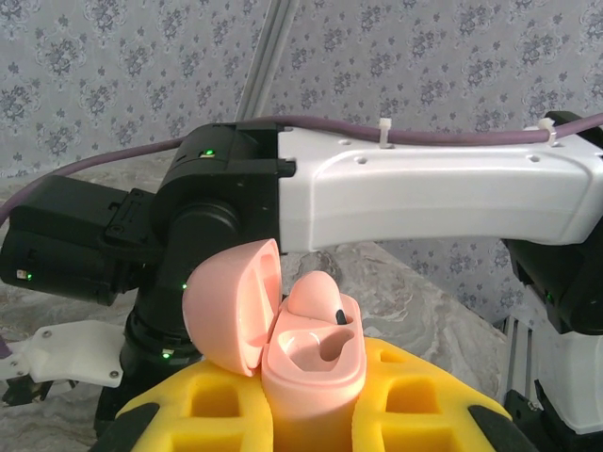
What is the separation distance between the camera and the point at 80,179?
1.850ft

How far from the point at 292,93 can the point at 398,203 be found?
711 mm

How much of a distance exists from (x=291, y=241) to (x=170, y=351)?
11.8cm

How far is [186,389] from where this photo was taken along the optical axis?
0.066 m

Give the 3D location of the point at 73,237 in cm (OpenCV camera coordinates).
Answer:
(-12.9, 0.6, 20.4)

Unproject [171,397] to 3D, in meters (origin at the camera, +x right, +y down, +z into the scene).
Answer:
(-0.024, 0.030, 0.064)

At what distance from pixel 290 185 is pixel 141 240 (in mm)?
90

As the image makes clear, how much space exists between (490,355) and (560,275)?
0.448 meters

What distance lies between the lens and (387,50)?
710mm

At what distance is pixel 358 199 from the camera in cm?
19.3

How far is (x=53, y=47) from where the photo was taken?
19.13 inches

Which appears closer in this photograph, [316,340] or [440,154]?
[316,340]

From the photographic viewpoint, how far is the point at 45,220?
0.198 meters

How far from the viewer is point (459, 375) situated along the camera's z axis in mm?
547

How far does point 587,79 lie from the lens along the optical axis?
57.3cm

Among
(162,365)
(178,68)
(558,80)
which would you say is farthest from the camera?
(178,68)

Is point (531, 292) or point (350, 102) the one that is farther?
point (350, 102)

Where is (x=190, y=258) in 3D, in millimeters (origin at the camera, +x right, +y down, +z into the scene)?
(-57, 16, 184)

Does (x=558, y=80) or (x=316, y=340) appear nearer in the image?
(x=316, y=340)

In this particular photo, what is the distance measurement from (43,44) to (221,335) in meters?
0.583

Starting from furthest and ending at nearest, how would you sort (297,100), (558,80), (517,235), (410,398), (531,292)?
(297,100) > (558,80) > (531,292) > (517,235) > (410,398)

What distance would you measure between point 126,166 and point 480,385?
2.208 feet

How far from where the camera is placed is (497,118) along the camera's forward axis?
2.135 feet
